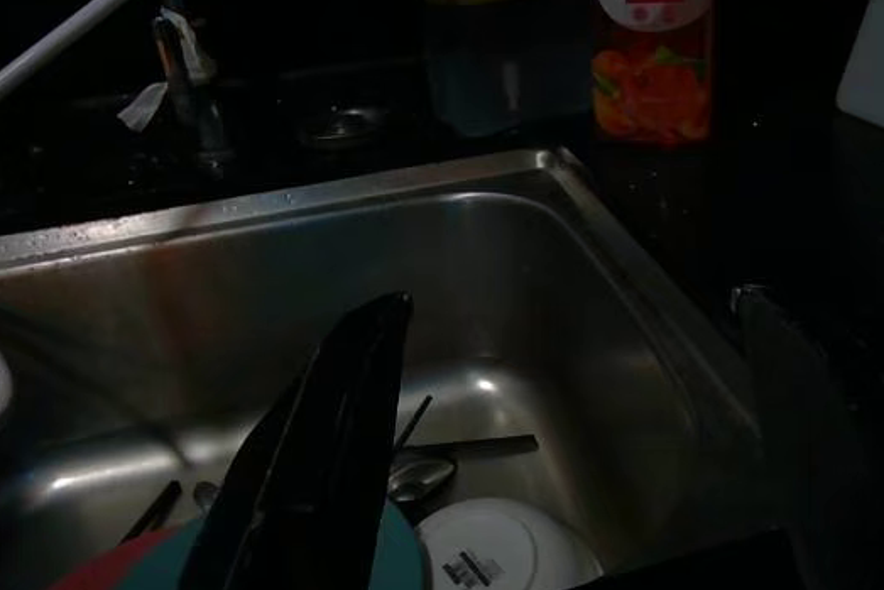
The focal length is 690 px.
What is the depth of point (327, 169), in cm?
55.6
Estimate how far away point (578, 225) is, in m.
0.472
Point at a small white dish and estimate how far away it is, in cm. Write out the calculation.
Pixel: (502, 557)
Edge pixels: (430, 569), (570, 529)
Span in pixels = √((570 − 430)² + (569 − 529)²) = 146 px
Real span ≈ 9.2 cm
Depth = focal length × real span / span in pixels = 690 × 9.2 / 146 = 43.5 cm
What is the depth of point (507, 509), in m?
0.442
